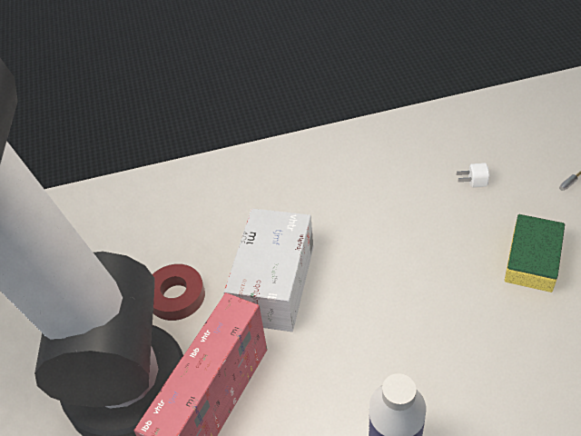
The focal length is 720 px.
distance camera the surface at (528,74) 213.7 cm
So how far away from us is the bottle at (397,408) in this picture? 63.9 cm
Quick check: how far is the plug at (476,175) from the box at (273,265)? 30.7 cm
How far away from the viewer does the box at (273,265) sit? 81.0 cm
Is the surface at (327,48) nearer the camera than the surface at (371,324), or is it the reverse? the surface at (371,324)
